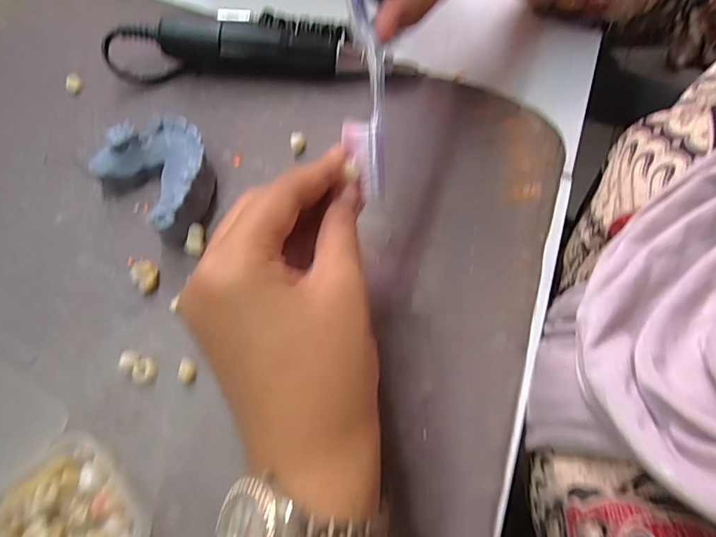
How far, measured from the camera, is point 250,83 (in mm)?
290

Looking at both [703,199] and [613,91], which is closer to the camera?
[703,199]

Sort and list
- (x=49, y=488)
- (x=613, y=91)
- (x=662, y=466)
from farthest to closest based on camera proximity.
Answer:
1. (x=613, y=91)
2. (x=49, y=488)
3. (x=662, y=466)

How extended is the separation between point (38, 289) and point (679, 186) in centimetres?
30.3

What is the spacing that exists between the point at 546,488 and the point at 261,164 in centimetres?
22.3

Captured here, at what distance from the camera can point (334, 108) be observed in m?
0.288

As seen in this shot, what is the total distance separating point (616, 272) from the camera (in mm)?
195

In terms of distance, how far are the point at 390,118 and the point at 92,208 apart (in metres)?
0.181

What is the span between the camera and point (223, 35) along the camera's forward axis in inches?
10.92

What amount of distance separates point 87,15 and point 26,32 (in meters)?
0.042

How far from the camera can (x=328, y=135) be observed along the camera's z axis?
28.7 cm

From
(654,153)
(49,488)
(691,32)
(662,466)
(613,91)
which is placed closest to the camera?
(662,466)

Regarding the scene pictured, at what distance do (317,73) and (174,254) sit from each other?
0.143 metres

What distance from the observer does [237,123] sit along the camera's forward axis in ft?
0.928

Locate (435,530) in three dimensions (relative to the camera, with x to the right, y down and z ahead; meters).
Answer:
(0.033, 0.112, 0.201)

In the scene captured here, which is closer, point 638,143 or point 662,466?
point 662,466

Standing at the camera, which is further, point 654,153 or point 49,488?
point 654,153

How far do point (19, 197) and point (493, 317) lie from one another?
0.265 m

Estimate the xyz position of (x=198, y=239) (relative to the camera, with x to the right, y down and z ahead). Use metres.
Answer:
(-0.084, -0.015, 0.245)

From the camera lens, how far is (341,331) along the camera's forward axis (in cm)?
15.9

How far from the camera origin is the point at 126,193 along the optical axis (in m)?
0.260

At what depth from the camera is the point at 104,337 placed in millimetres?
227

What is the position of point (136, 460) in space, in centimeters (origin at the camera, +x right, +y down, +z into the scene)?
(-9.8, 8.5, 20.5)
